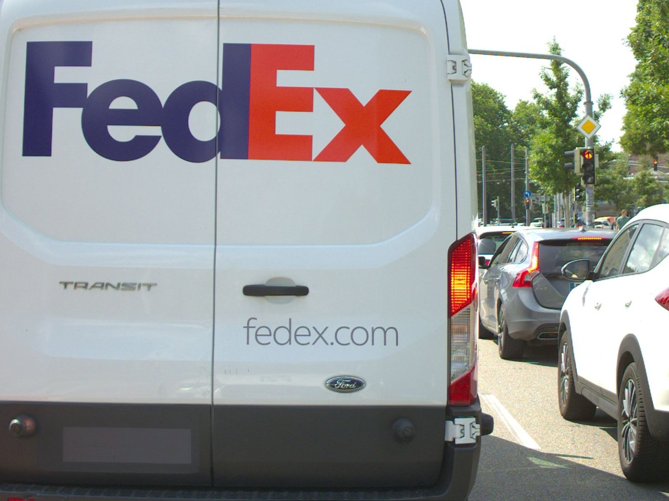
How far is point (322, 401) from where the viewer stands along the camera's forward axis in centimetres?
514

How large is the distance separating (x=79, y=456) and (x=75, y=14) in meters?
1.60

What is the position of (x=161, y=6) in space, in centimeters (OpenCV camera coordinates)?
(-63, -89, 524)

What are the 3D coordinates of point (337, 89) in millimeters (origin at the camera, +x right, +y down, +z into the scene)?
(11, -582, 5214)

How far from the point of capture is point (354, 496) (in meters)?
5.07

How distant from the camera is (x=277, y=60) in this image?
5.26 metres

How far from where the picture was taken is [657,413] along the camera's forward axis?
819 centimetres

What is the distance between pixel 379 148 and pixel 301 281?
561mm

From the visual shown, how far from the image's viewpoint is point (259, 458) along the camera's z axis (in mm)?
5109

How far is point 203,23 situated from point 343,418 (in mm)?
1519

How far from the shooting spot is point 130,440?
512 cm

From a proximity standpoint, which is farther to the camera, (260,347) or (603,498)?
(603,498)

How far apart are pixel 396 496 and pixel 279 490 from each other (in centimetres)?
42

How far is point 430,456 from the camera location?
5.13 meters

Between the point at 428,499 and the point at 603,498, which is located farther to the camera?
the point at 603,498

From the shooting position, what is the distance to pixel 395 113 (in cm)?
526

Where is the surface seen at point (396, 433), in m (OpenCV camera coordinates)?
(0.22, 0.65, 5.12)

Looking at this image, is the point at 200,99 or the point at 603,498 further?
the point at 603,498

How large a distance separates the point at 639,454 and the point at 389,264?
148 inches

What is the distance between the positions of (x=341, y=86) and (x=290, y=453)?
134cm

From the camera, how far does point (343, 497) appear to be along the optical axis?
5.11m
